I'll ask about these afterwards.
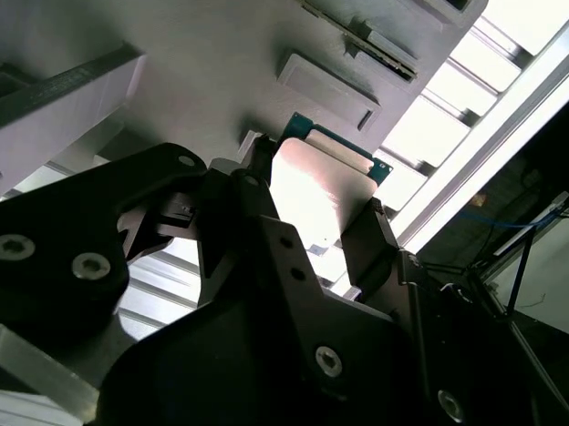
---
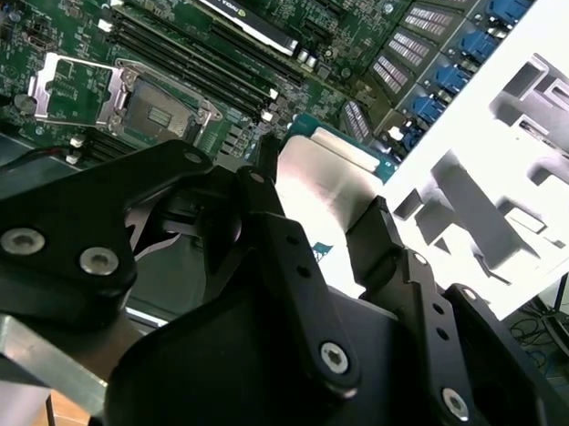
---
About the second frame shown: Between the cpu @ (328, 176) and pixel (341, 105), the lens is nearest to the cpu @ (328, 176).
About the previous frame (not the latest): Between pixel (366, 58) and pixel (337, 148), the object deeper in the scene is pixel (366, 58).
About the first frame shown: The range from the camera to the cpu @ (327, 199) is 0.15 m.
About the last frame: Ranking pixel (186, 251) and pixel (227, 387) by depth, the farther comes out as pixel (186, 251).
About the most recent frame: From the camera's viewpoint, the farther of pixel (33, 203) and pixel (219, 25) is pixel (219, 25).
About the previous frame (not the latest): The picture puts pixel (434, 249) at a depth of 1.30 m.
